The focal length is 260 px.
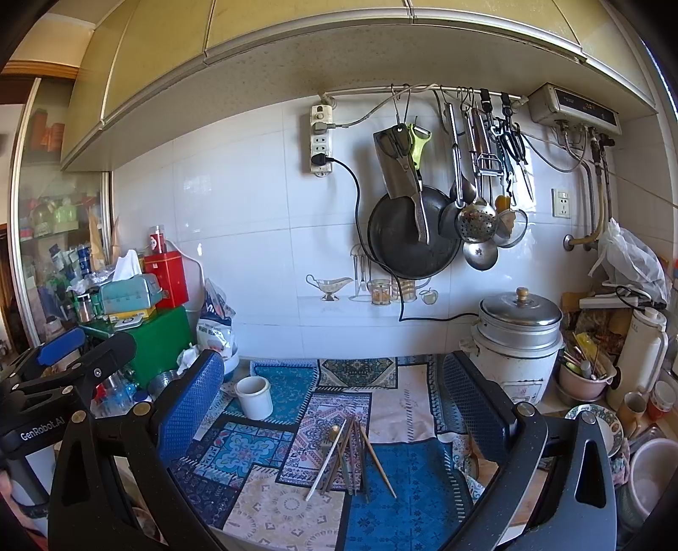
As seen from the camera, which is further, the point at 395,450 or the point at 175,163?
the point at 175,163

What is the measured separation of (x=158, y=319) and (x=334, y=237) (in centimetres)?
59.3

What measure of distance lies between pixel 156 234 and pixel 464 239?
0.94 meters

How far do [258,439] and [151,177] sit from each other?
955 mm

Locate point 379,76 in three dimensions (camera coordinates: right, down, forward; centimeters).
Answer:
(11.7, -49.8, 48.9)

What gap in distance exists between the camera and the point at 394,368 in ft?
2.44

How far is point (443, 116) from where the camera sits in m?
0.55

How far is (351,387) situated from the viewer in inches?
28.61

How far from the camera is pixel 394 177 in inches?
22.21

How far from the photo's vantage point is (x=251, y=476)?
1.356 feet

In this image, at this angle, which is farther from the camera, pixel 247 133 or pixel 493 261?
pixel 247 133

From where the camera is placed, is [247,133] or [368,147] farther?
[247,133]

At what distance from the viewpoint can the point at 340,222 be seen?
68.7 cm

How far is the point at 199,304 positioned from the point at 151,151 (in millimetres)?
632

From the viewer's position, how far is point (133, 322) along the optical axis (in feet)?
1.96

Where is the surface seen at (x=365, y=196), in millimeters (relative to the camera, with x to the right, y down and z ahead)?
(87, -218, 655)

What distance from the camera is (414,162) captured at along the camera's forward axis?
538mm

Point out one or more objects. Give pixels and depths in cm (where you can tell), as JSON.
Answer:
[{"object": "pan", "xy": [413, 233], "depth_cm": 57.9}, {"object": "flask", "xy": [642, 356]}, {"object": "rice cooker", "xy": [517, 339], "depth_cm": 44.2}]
